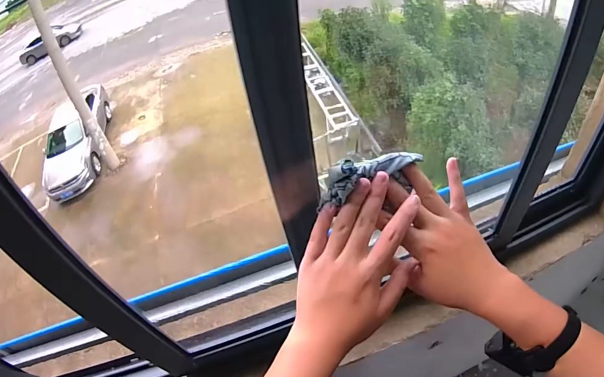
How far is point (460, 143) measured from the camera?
15.554ft

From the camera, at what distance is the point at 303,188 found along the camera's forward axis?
37.6 cm

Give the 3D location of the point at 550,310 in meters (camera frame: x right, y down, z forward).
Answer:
(0.254, 0.127, 0.317)

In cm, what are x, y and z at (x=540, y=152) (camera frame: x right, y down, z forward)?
(31.2, -5.3, 42.7)

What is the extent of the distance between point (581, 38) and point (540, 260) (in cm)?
47.3

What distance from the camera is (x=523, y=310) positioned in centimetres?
32.2

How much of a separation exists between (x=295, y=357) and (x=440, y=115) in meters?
5.177

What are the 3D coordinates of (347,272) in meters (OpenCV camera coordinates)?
(0.041, 0.078, 0.343)

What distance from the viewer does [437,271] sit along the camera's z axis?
1.140 feet

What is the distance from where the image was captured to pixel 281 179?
356mm

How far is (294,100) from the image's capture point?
0.299 meters

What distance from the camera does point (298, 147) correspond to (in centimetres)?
33.8

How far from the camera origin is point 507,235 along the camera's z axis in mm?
587

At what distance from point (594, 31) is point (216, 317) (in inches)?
28.62

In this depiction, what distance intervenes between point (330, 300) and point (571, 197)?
0.620m

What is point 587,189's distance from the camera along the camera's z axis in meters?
0.621
